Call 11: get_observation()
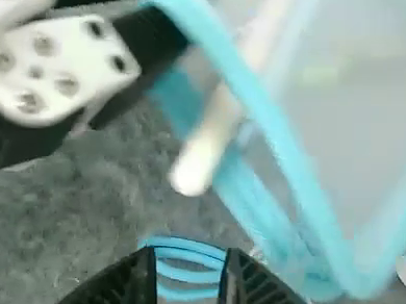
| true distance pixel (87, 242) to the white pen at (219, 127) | 4.9 inches |
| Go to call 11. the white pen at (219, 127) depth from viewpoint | 6.3 inches |
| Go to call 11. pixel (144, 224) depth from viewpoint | 9.9 inches |
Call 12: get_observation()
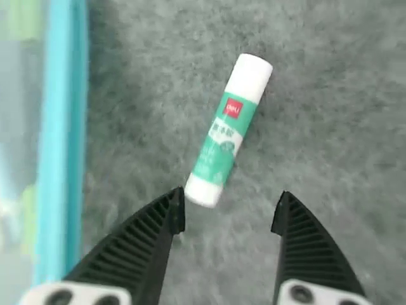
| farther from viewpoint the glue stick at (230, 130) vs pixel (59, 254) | the glue stick at (230, 130) |
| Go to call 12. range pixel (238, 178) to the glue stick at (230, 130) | 1.4 inches |
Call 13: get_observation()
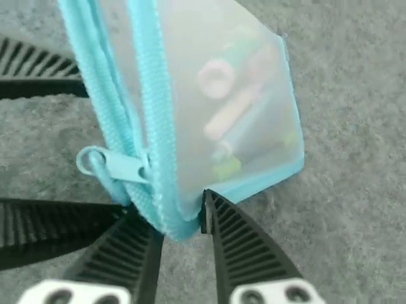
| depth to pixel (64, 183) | 8.9 inches |
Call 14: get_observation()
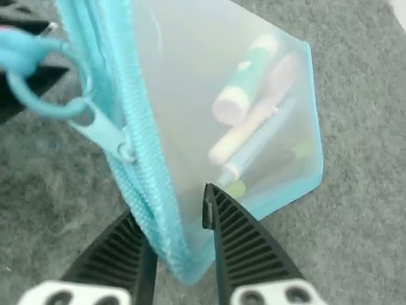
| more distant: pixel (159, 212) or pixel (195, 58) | pixel (195, 58) |
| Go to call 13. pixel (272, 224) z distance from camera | 9.9 inches |
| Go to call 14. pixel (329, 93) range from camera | 11.6 inches |
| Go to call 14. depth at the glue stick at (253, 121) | 8.8 inches |
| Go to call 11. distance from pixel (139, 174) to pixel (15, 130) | 5.9 inches |
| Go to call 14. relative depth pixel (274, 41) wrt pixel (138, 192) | 6.3 inches |
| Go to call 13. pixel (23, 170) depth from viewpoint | 8.8 inches |
